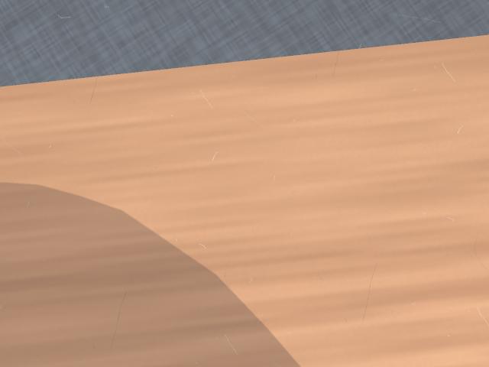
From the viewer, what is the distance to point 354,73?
0.218 metres

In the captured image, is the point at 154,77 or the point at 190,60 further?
the point at 190,60

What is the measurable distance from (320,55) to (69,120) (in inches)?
2.23

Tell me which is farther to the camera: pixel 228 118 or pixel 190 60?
pixel 190 60

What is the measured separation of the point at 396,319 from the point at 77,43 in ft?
1.268

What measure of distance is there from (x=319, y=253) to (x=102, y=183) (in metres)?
0.049

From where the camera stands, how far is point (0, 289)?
0.694 ft

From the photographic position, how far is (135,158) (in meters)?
0.215

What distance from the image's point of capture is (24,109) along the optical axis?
0.714 feet

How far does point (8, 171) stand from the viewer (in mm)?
215

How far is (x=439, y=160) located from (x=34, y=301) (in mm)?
92

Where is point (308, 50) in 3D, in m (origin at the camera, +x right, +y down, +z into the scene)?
(0.036, -0.074, 0.557)

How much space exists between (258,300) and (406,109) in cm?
5.2

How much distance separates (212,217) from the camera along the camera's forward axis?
0.213m

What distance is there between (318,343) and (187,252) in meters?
0.034

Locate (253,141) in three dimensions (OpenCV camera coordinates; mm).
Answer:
(2, -9, 216)

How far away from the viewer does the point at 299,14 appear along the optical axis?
0.560 m

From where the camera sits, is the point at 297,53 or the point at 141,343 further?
the point at 297,53

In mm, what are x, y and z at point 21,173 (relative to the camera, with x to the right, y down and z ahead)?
(-48, -2, 215)

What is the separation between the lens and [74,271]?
21.2cm

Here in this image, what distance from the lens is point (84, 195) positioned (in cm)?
21.4
